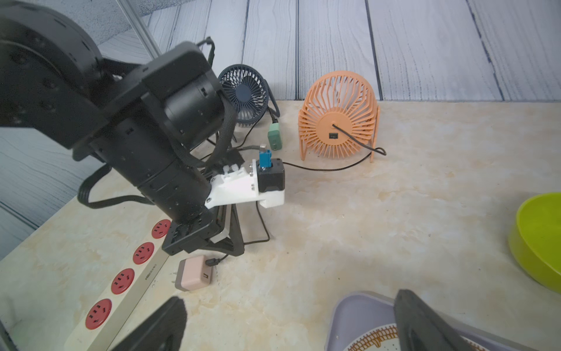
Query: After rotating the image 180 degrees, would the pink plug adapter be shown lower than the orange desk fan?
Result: no
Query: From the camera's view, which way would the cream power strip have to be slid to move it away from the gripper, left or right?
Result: left
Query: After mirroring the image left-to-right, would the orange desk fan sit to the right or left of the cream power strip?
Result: left
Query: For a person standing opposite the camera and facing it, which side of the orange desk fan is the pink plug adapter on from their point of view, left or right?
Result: right
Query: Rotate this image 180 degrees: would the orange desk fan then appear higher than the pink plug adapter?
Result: no
